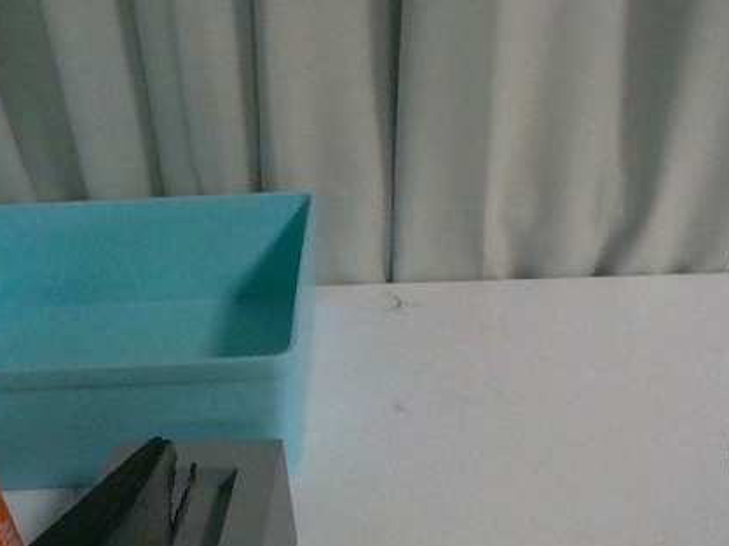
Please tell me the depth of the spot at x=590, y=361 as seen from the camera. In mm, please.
About 539 millimetres.

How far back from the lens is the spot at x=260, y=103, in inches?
About 21.9 inches.

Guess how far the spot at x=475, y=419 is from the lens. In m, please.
About 0.488 metres.

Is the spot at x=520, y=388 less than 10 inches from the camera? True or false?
False.

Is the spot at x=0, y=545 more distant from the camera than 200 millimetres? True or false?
True.

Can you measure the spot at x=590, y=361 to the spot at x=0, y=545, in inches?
About 16.3 inches.

